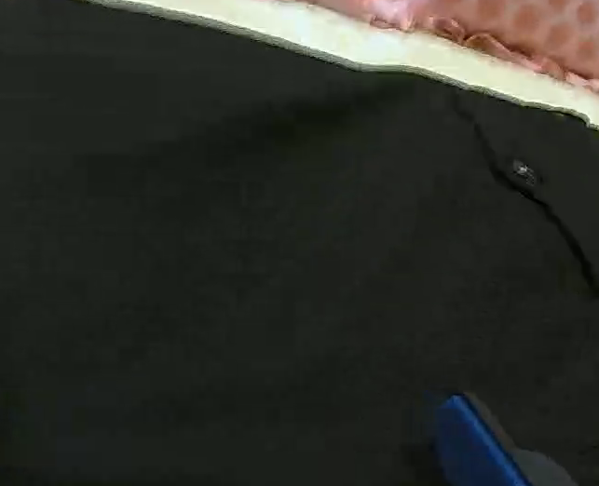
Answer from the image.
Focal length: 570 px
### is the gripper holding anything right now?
it doesn't look like it's holding anything that can be seen.

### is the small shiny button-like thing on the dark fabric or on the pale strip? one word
fabric

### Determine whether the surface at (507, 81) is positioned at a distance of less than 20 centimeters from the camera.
No.

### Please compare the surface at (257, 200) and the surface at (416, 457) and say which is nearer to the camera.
surface at (416, 457)

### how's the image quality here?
dim and a bit blurry

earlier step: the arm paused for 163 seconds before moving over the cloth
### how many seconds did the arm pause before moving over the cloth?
it paused for 163 seconds.

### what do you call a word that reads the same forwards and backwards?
a palindrome

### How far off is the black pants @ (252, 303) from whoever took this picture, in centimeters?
14.4

